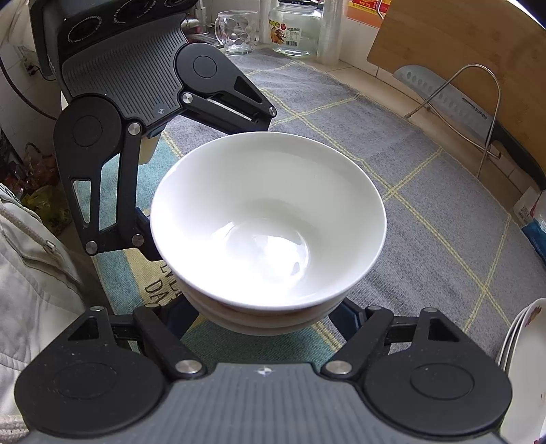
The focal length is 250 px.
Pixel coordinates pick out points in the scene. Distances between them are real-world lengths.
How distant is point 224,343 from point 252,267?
0.07 m

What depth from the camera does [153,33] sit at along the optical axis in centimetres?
11.1

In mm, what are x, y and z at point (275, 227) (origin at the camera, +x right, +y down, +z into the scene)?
(7, -3, 148)

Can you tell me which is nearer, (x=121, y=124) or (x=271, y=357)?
(x=121, y=124)

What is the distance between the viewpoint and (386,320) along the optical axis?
0.08 metres

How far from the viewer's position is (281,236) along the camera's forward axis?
5.71 inches

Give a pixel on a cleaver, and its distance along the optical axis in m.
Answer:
[454, 99], 0.249 m

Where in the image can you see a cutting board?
[460, 47]

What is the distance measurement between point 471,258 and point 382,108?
0.25 meters

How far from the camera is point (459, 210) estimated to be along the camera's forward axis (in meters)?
0.23

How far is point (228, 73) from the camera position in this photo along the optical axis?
15.1 cm

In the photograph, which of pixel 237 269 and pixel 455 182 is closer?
pixel 237 269

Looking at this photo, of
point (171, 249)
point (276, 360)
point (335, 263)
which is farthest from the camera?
point (276, 360)

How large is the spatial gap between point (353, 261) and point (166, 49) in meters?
0.16

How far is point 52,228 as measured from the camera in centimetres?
110.1

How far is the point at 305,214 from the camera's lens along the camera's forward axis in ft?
0.48

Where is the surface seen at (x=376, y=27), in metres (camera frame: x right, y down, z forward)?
(0.215, -0.390, 0.328)

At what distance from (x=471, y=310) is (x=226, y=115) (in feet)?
0.86

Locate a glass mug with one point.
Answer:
(236,32)

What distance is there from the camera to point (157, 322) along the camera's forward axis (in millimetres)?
78
